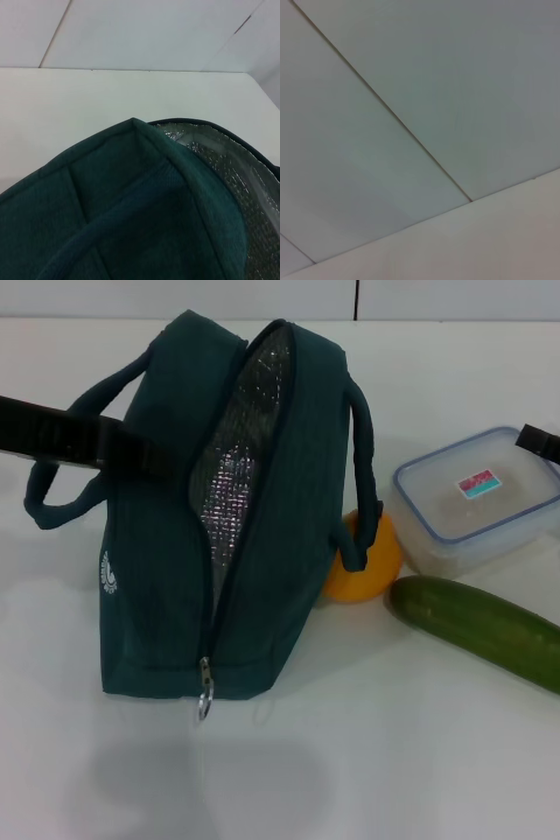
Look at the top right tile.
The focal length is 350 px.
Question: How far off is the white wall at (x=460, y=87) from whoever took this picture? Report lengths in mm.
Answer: 362 mm

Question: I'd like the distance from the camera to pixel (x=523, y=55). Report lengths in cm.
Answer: 33.0 cm

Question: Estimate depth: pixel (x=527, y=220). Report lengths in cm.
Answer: 38.1 cm

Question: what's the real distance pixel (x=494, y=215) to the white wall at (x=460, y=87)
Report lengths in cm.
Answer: 16.2 cm

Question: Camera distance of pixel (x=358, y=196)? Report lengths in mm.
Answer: 500 mm

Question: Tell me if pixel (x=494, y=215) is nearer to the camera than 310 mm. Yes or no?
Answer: no

